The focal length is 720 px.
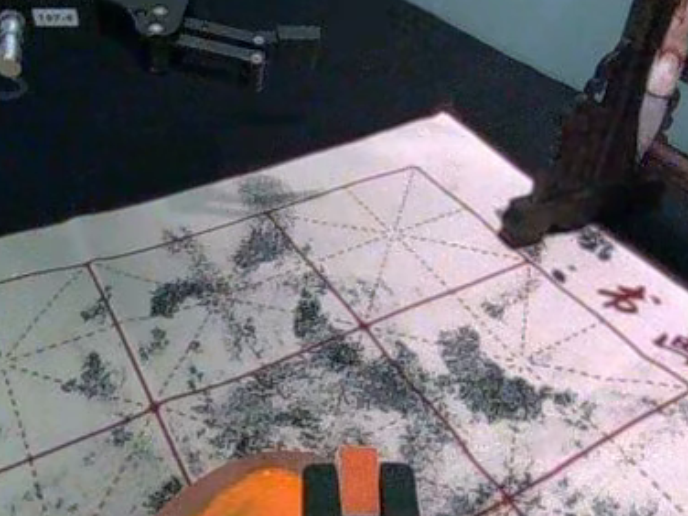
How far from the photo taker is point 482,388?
301 millimetres

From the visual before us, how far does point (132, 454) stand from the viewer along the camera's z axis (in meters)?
0.270

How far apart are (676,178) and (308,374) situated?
0.614ft

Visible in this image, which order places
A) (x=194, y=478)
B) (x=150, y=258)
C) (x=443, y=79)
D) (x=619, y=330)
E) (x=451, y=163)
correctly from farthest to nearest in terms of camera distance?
(x=443, y=79) → (x=451, y=163) → (x=150, y=258) → (x=619, y=330) → (x=194, y=478)

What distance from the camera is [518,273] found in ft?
1.176

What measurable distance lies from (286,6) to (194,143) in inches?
9.27

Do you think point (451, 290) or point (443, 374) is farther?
point (451, 290)

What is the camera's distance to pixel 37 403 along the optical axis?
0.286 m

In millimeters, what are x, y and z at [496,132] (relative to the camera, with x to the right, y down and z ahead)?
(97, -80, 462)

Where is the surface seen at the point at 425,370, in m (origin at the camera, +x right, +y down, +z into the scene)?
(0.034, 0.048, 0.308)

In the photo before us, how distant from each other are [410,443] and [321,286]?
97 millimetres

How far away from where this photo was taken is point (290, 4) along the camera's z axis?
62.6cm

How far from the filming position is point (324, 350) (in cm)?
31.6

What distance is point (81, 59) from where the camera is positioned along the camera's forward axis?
0.526 metres

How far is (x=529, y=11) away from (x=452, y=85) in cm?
8.3

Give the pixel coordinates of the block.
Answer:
(357,478)

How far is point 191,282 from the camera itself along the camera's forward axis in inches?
13.59

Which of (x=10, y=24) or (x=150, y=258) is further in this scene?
(x=150, y=258)
